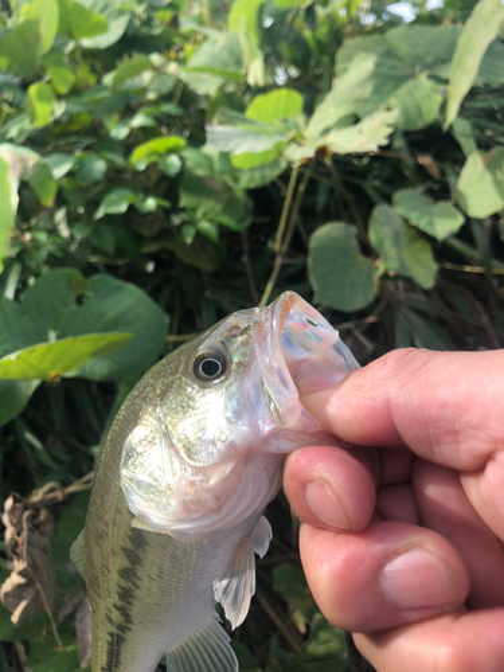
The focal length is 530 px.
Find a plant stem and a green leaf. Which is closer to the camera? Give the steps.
Plant stem: pixel (288, 229), depth ≈ 34.1 cm
Green leaf: pixel (98, 316), depth ≈ 24.0 cm
Depths: 24.0 < 34.1
Answer: green leaf
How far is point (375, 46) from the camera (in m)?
0.268
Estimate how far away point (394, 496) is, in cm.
18.7
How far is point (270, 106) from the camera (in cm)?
25.2
